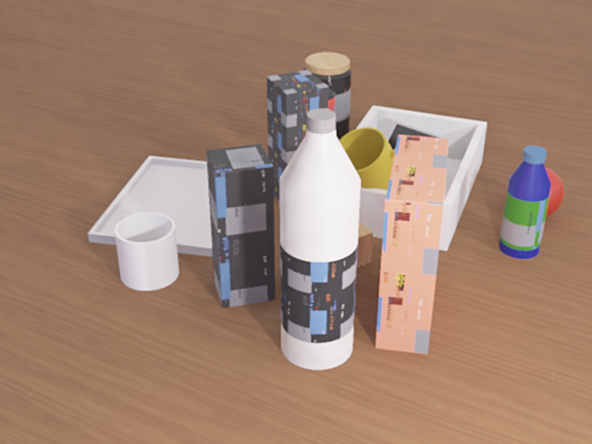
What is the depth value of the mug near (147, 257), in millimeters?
1108 millimetres.
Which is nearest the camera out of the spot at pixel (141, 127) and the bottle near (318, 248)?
The bottle near (318, 248) is in front.
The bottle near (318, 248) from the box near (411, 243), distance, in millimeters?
Roughly 111 millimetres.
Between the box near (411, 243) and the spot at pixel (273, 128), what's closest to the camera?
The nearer one is the box near (411, 243).
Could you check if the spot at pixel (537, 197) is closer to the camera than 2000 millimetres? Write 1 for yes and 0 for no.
1
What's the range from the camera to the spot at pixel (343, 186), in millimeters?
About 885 millimetres from the camera.
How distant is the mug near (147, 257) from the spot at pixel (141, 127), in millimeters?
The distance is about 530 millimetres.
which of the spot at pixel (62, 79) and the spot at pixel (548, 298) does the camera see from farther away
It's the spot at pixel (62, 79).
